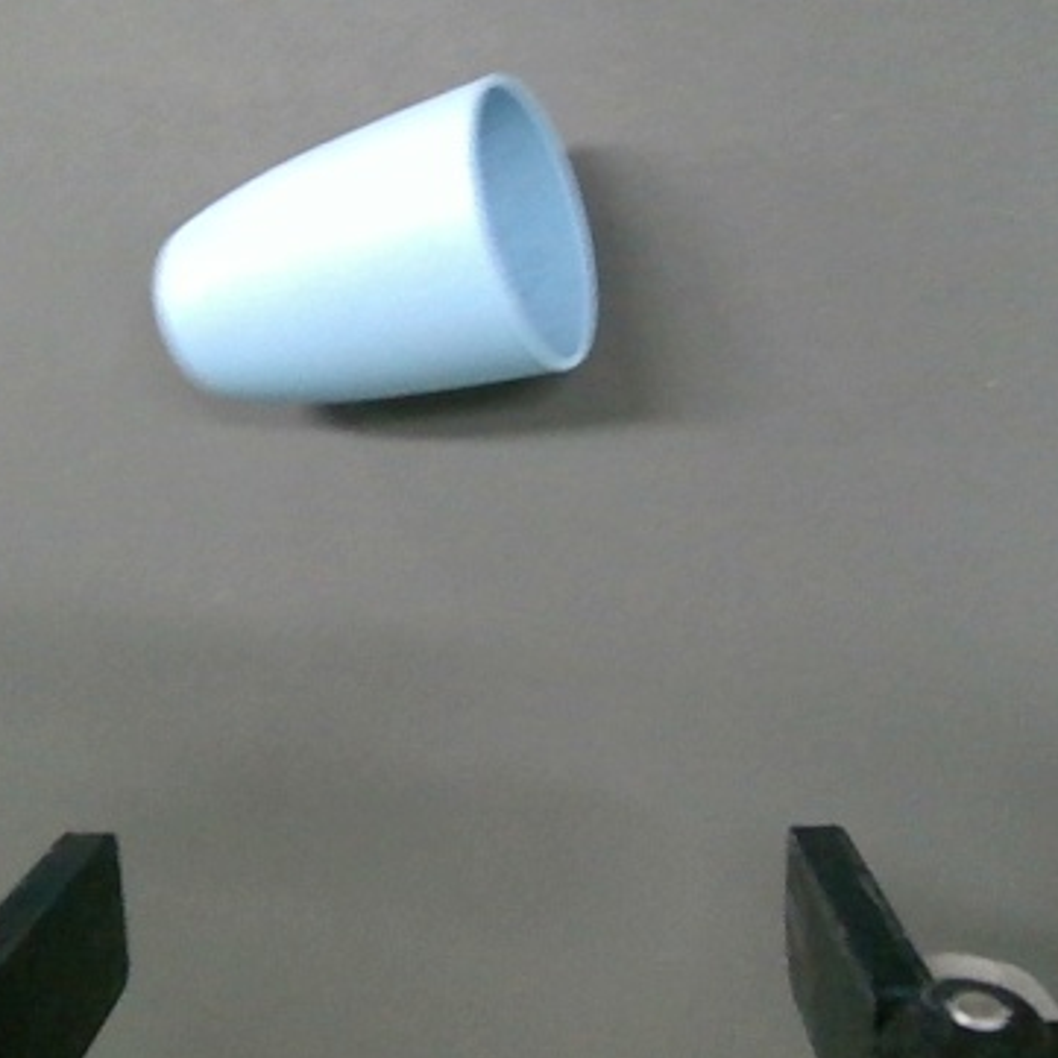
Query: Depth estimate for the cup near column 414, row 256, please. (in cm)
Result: 26.8 cm
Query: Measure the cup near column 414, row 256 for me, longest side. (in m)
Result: 0.119 m
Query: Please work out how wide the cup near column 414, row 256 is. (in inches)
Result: 2.6 in
